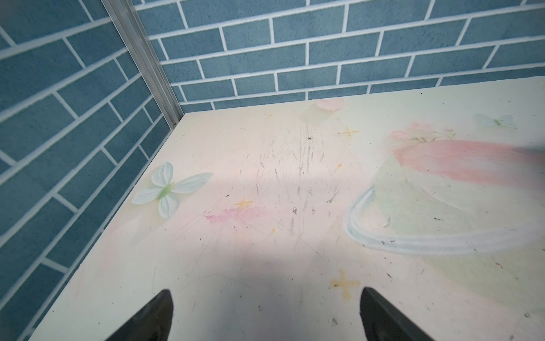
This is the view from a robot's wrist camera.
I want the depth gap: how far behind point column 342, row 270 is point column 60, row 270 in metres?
0.075 meters
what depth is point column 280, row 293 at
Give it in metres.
0.170 meters
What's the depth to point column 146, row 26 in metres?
0.362 meters
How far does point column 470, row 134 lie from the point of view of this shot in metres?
0.258 meters
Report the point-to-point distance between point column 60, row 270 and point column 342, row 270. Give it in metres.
0.350 meters
